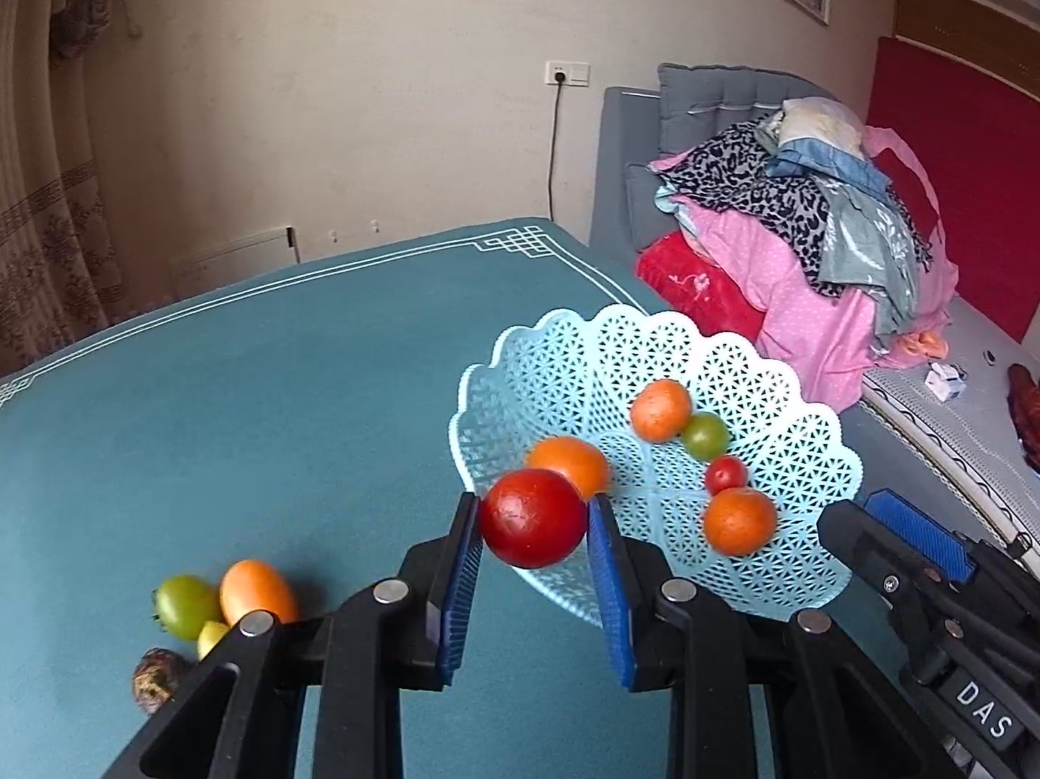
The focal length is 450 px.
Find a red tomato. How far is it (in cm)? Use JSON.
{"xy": [533, 517], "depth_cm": 11.4}
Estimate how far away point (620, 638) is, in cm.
7.0
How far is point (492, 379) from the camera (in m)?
0.235
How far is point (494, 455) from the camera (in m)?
0.218
